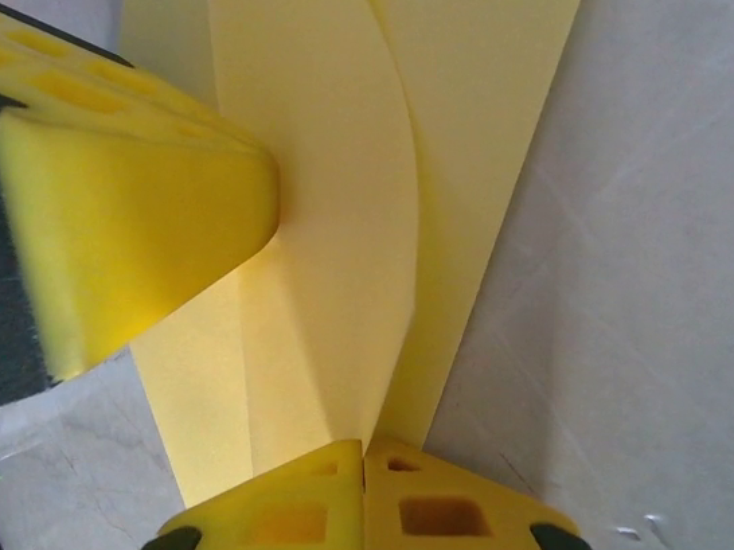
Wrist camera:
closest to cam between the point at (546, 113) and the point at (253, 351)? the point at (546, 113)
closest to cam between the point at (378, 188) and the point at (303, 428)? the point at (378, 188)
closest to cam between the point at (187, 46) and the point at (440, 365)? the point at (440, 365)
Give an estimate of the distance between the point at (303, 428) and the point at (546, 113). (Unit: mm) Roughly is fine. ~73 mm
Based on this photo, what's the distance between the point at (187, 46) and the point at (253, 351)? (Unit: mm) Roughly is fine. ~63 mm
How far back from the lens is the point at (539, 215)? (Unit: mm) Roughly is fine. ~67 mm
